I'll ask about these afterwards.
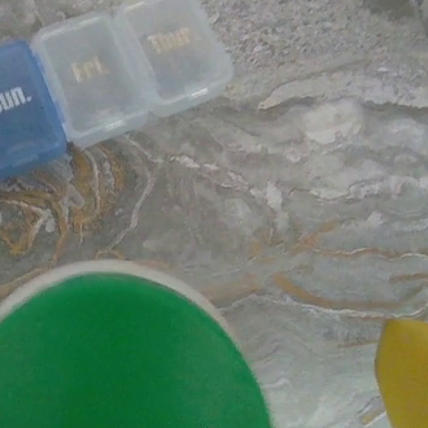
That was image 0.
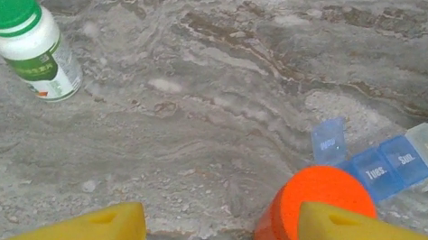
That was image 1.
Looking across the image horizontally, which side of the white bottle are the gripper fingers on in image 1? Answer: Right
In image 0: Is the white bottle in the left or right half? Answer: Left
